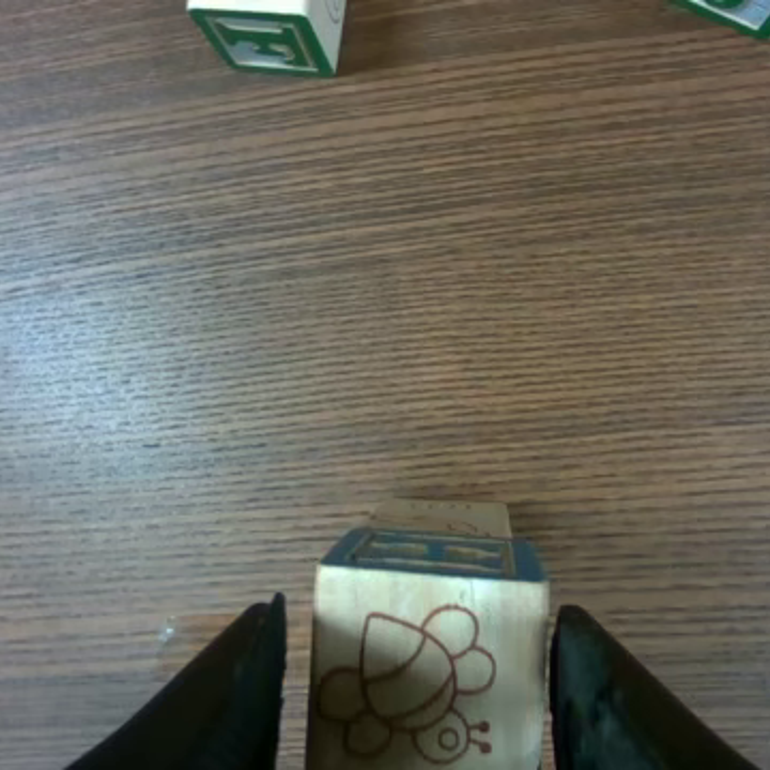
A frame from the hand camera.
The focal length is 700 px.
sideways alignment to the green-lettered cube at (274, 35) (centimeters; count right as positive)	-3.6
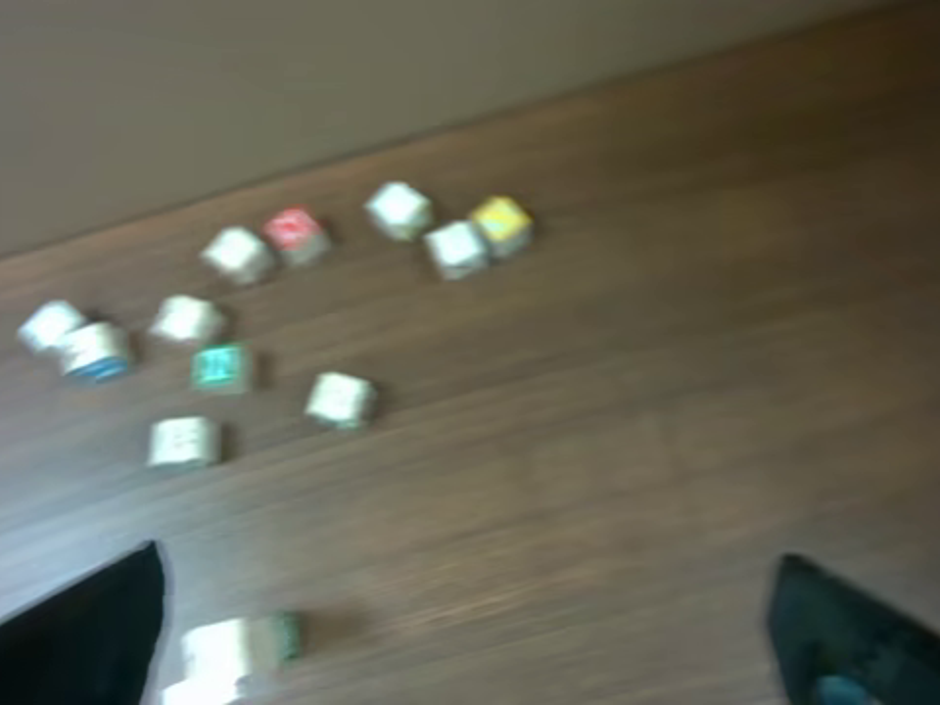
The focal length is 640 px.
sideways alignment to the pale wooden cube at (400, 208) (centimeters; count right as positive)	-5.5
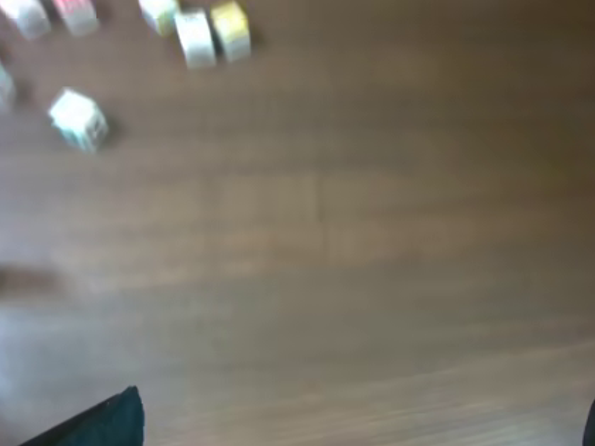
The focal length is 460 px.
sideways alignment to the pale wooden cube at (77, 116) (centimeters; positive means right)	-26.7
